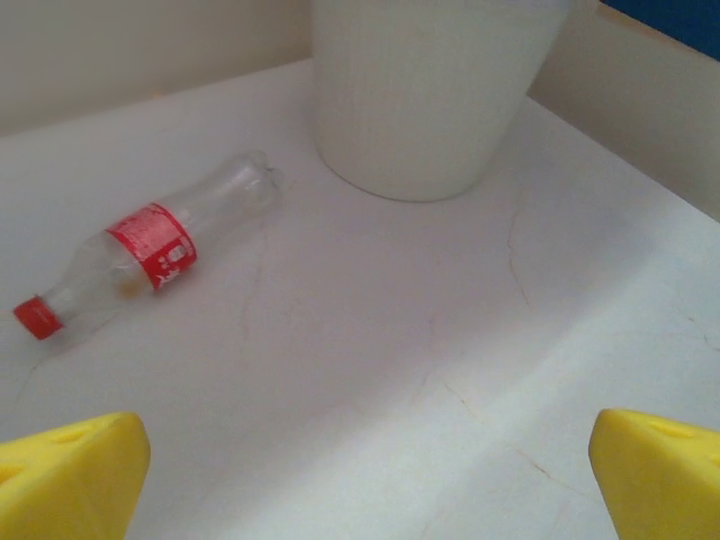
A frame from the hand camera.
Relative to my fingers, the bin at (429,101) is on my right.
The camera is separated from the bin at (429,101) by 0.383 m.
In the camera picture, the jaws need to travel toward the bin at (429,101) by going up.
